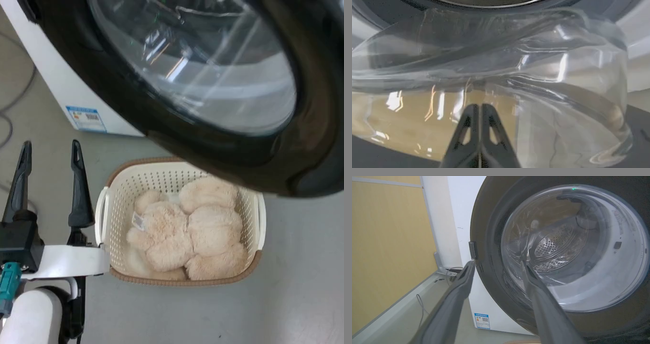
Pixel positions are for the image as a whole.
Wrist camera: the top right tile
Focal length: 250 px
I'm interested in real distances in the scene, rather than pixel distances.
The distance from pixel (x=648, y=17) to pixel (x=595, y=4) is 64 millimetres.
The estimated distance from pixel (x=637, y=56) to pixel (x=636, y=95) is 288 millimetres.
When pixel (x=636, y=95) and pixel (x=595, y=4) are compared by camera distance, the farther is pixel (x=636, y=95).
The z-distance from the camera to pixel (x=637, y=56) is 410 millimetres.
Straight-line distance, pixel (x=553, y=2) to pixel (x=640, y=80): 289 millimetres.
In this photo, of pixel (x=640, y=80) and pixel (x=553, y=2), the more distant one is pixel (x=640, y=80).
